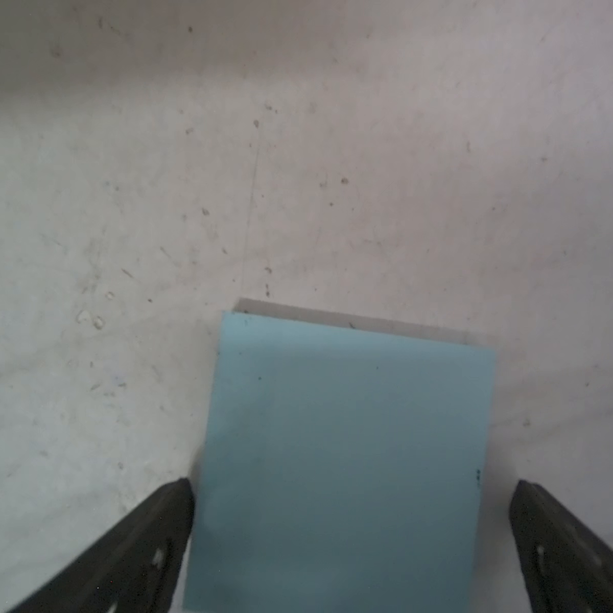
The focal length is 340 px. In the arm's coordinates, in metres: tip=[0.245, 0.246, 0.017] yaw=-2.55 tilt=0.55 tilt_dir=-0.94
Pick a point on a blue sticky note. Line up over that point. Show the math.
Blue sticky note: at (345, 445)
Spot straight below the gripper: (353, 502)
Offset right in the picture ≈ -0.002 m
Offset up in the picture ≈ 0.015 m
Picture right, in the arm's axes = (cos(yaw), sin(yaw)) = (cos(-2.55), sin(-2.55)) = (-0.830, -0.558)
Picture up, in the arm's axes = (-sin(yaw), cos(yaw)) = (0.558, -0.830)
Move = offset right × picture right + offset up × picture up = -0.002 × (-0.830, -0.558) + 0.015 × (0.558, -0.830) = (0.010, -0.011) m
Goal = tip + move = (0.245, 0.246) + (0.010, -0.011) = (0.255, 0.235) m
Distance to move = √(0.010² + (-0.011)²) = 0.015 m
Lined up already (within 0.02 m)? 0.015 < 0.02, so yes
